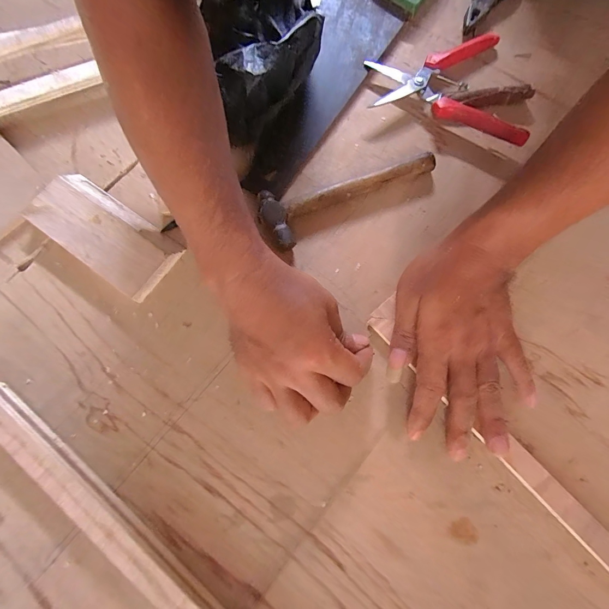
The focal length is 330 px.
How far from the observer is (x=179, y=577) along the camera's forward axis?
253 millimetres

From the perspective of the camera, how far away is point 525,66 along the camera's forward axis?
0.389 meters

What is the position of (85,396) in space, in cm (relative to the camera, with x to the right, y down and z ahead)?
(-20.2, 8.5, 30.8)

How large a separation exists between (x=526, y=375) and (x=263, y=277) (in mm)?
235

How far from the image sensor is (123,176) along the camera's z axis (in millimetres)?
362

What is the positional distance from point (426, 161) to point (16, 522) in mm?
493

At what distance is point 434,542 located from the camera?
10.52 inches

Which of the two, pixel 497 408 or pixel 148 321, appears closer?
pixel 497 408

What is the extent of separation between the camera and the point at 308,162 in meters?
0.361

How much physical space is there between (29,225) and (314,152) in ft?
1.010

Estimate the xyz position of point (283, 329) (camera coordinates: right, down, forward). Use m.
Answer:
(-0.015, 0.018, 0.243)

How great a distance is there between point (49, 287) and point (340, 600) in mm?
380

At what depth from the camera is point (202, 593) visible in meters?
0.250

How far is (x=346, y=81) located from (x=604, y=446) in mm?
435

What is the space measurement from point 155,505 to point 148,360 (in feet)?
0.399

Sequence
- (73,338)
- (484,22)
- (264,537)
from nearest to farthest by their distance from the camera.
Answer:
(264,537)
(73,338)
(484,22)

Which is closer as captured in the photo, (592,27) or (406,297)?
(406,297)

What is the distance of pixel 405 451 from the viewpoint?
286 mm

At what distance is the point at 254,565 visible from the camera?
10.44 inches

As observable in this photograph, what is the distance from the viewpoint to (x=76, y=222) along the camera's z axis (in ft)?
1.074

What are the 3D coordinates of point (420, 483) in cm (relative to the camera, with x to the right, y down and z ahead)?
(9.7, 14.9, 27.9)

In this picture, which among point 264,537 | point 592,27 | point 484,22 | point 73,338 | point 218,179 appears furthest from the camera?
point 592,27
